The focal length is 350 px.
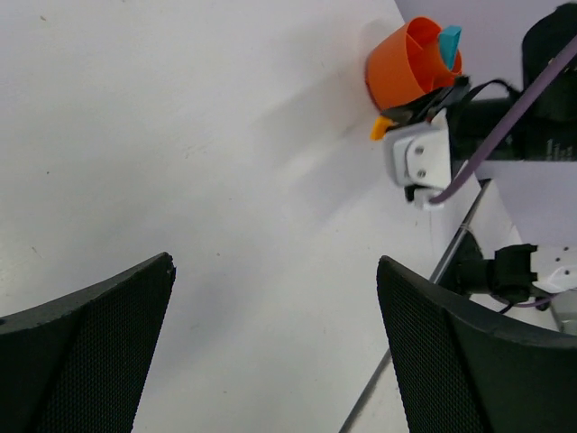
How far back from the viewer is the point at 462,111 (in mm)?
314

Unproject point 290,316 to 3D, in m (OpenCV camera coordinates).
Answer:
(0.004, 0.118, 0.428)

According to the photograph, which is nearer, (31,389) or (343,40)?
(31,389)

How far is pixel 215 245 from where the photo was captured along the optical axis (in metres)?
0.381

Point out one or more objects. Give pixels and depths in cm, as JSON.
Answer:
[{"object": "orange bowl", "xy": [401, 68], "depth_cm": 51.7}]

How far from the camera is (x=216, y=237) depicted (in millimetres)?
383

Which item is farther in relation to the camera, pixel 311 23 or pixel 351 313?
pixel 311 23

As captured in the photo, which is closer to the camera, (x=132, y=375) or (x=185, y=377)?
(x=132, y=375)

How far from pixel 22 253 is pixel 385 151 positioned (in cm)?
30.2

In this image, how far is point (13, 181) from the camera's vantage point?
0.283 m

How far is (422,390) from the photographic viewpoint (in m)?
0.097

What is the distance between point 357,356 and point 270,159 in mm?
293

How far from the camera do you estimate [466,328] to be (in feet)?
0.245

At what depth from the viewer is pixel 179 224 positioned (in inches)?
14.21

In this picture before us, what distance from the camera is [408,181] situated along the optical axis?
10.98 inches

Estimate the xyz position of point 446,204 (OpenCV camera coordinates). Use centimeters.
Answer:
(31.2, -2.8, 68.7)

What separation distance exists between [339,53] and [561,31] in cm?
36.9

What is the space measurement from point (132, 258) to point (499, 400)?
12.73 inches
